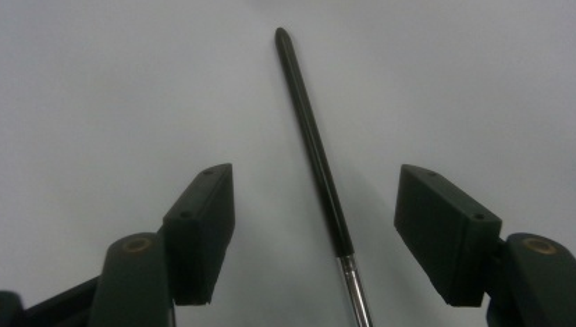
Operator: how far away is the pen at x=313, y=146 from the camera in this shot
A rough figure will do. Don't use digits.
Robot: thirteen centimetres
Operator: Camera distance of the spot at x=372, y=231? A rough figure will do. Don't use digits.
Robot: thirteen centimetres
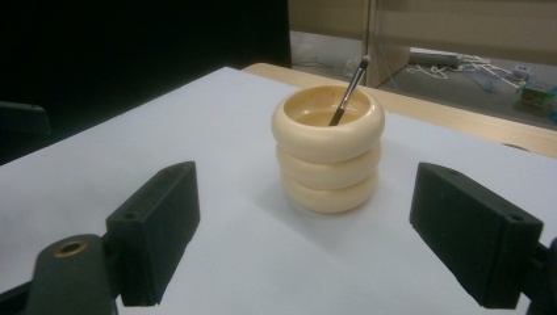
Operator: how far away is the spot at x=230, y=154 from the camera in this shot
A rough figure will do. Don't use digits.
Robot: thirty-eight centimetres
Operator: Camera distance of the spot at x=468, y=202? A rough figure will do. Don't use digits.
Robot: eight centimetres
